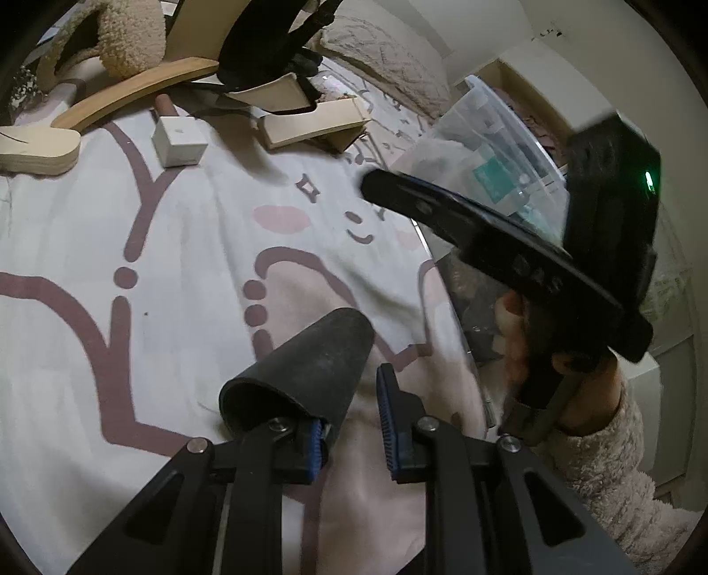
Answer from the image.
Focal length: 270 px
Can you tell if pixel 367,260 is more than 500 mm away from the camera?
no
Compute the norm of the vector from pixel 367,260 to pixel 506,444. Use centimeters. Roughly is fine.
The distance is about 19 cm.
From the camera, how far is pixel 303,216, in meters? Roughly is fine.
I'd say 0.21 m.
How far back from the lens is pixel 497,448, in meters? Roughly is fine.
It's 0.06 m away.
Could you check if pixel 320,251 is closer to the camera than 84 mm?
no
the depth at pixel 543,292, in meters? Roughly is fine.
Its depth is about 0.08 m.
